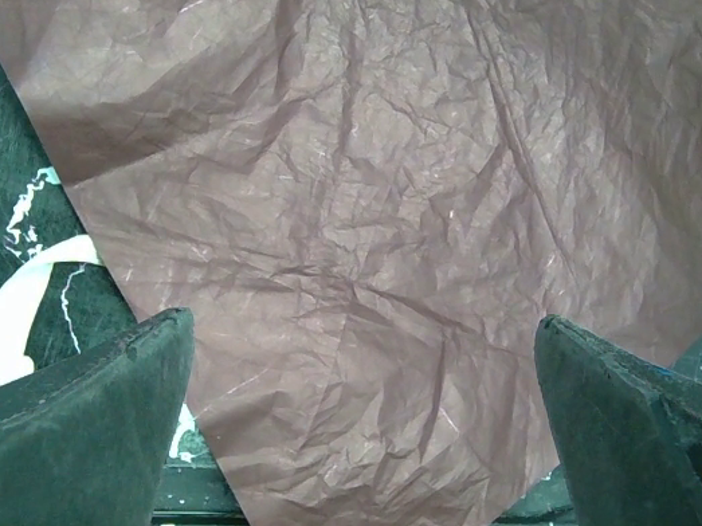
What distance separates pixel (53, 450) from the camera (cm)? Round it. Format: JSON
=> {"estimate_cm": 9}
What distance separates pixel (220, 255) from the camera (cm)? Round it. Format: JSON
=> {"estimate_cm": 32}
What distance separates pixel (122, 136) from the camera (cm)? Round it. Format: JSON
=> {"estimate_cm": 30}
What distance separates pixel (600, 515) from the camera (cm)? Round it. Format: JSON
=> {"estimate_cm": 11}
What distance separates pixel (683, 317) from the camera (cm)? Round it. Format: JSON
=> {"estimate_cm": 46}
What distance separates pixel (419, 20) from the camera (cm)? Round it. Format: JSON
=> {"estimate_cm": 36}
